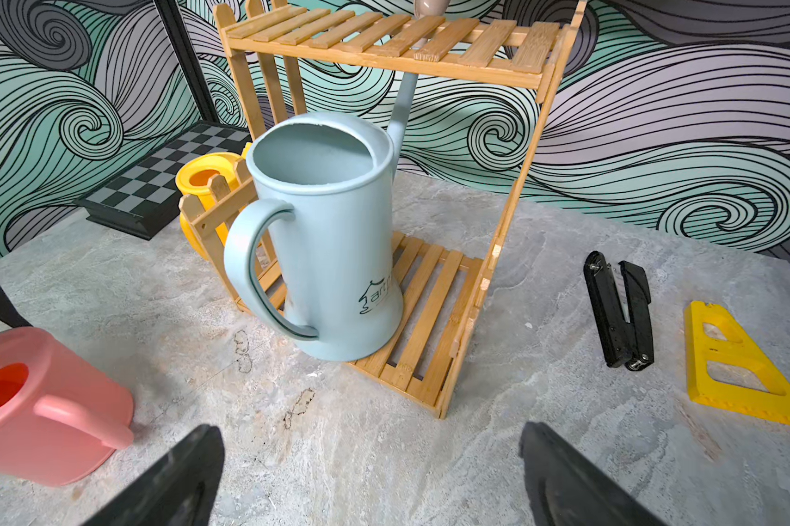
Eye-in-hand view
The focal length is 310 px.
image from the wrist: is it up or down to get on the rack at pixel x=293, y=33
Up
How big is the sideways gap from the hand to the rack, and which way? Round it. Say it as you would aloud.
Left seven centimetres
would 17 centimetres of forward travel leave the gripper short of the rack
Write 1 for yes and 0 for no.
1
